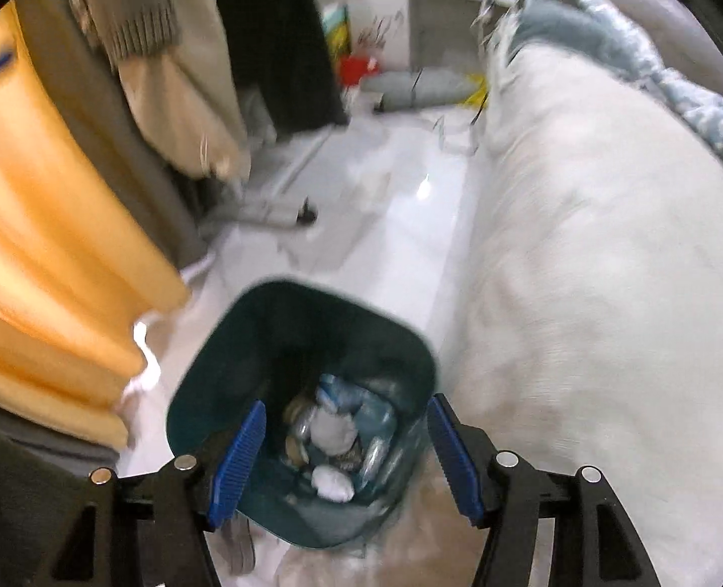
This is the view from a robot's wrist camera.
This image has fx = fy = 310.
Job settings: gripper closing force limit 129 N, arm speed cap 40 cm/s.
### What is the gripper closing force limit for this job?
129 N

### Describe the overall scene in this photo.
A gripper with two blue-padded fingers is held over an open dark green container with some small discarded-looking items inside. Hanging fabric, including a bright orange-yellow piece, is on the left, and a large pale fabric-covered surface is on the right. A few more items lie on the shiny floor in the background.

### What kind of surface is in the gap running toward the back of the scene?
A shiny, pale floor

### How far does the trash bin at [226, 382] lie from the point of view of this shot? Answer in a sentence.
The camera is 12.5in from the trash bin at [226, 382].

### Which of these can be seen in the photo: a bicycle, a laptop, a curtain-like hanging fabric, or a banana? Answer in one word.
Fabric

